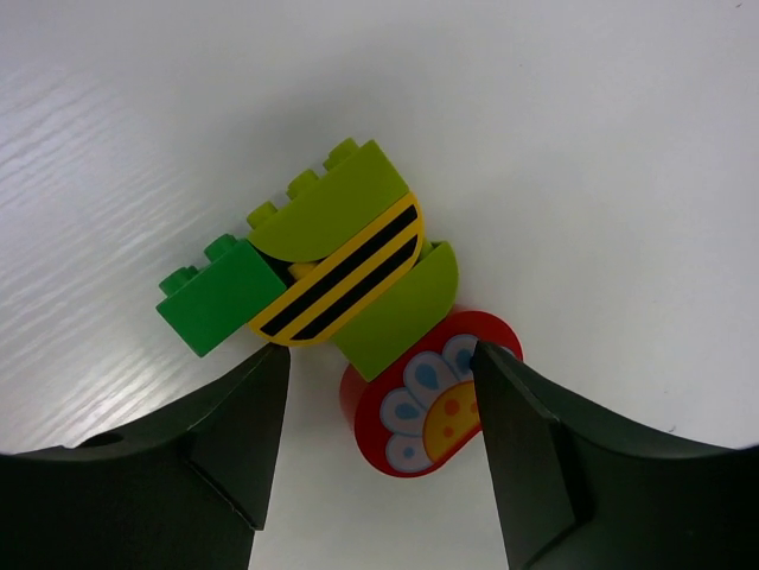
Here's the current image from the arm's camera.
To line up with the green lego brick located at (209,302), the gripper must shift left.
